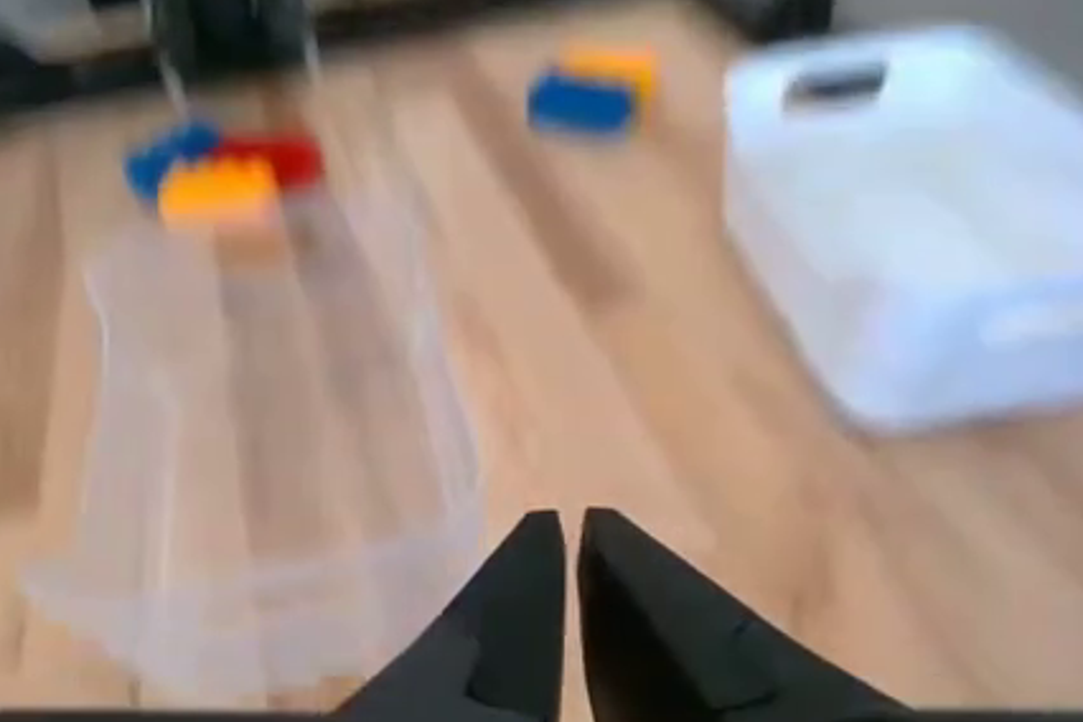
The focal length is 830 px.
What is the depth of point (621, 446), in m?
0.352
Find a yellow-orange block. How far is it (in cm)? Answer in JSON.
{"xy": [224, 189], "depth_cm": 49.2}
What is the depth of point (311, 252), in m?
0.471
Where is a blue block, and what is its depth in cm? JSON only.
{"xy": [575, 105], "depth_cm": 54.4}
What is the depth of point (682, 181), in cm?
49.3
